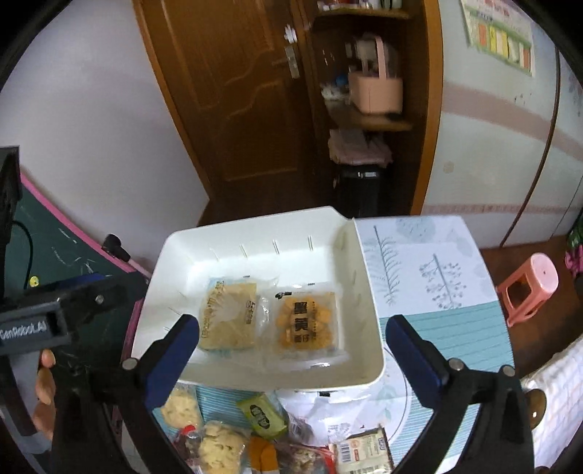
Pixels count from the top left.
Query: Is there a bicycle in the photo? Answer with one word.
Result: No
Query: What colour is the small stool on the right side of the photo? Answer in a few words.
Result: Pink
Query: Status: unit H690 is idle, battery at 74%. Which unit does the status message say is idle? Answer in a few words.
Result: H690
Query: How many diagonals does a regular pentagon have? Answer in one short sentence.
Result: A regular pentagon has five diagonals.
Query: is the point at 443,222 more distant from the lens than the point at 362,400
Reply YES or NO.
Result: YES.
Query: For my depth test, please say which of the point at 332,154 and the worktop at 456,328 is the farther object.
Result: The point at 332,154.
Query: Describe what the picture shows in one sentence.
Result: A robot's black gripper is above a table with a white bin holding two clear bags of food, and more packaged snacks lie in front of the bin.
